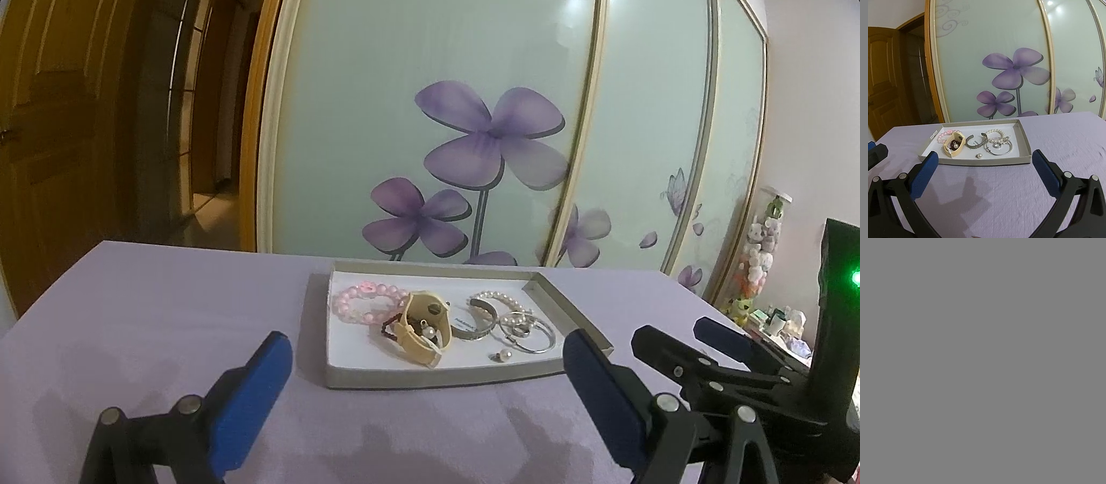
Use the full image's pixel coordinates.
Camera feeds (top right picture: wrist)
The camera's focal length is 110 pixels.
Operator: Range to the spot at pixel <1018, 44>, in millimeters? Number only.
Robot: 606
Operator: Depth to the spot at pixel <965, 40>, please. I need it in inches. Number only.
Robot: 24
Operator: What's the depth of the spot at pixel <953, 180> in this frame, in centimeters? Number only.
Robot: 21
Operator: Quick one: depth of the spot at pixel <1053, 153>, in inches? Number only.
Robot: 10
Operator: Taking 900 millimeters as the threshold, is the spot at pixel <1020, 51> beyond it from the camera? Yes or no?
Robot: no
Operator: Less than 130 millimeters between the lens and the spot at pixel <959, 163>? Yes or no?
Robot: no
